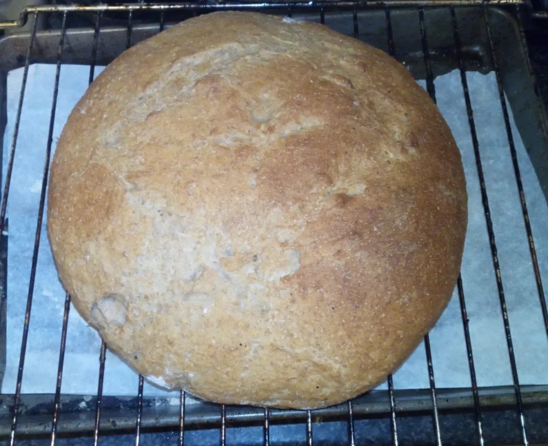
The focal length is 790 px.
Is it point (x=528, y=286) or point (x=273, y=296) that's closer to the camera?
point (x=273, y=296)
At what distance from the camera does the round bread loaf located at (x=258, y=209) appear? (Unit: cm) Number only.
47.8
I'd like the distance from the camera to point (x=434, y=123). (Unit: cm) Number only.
53.3
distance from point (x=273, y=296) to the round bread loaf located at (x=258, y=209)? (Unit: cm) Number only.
5.3
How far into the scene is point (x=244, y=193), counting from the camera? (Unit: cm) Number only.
47.9
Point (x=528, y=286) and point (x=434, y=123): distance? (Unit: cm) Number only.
15.8
